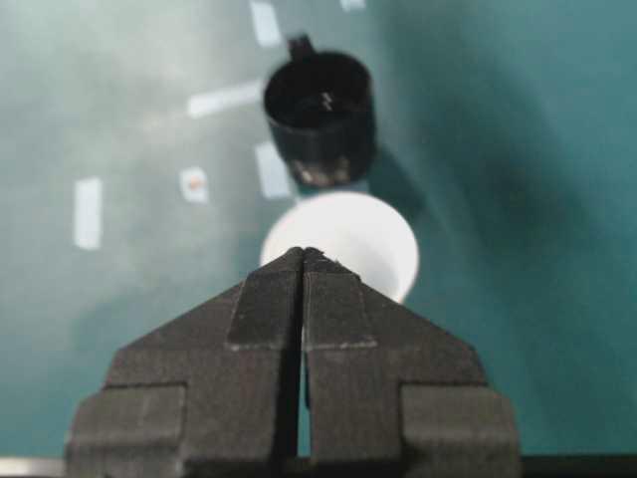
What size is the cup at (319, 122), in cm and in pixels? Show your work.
Real size ≈ 8.8 cm
Edge pixels: (313, 48), (325, 186)
Apparent size = √((325 - 313)² + (186 - 48)²) = 139 px
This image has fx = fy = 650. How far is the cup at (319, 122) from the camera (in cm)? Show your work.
Distance = focal length · real size / apparent size = 650 · 8.8 / 139 = 41.2 cm
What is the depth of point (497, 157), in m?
0.428
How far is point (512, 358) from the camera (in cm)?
36.1
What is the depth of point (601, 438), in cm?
33.3
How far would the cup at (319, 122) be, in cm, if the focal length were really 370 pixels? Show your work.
Distance = focal length · real size / apparent size = 370 · 8.8 / 139 = 23.4 cm
